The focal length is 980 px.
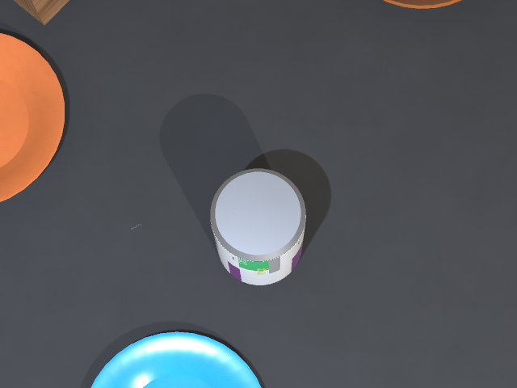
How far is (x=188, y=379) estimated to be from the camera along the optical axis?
82.2 centimetres

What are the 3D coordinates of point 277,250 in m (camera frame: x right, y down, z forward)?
(0.014, 0.043, 0.743)

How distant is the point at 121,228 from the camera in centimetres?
86.2

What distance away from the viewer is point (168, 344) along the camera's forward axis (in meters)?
0.821

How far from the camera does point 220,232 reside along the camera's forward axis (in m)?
0.747

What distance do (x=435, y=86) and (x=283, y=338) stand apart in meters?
0.268

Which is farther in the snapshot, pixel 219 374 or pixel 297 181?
pixel 297 181

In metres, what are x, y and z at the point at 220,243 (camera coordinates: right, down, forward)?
(-0.029, 0.038, 0.748)

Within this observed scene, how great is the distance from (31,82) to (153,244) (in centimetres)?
18.7

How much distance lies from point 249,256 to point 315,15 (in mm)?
281

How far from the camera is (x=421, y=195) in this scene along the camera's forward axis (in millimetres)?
866

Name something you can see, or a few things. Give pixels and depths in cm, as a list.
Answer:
- can [258, 225]: 74.8 cm

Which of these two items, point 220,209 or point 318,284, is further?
point 318,284

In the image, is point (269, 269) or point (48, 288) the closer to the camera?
point (269, 269)

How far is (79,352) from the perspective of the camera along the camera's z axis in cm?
83.3

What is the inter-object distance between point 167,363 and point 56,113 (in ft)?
0.796

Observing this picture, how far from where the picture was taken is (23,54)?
0.888m

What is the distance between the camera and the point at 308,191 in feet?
2.851
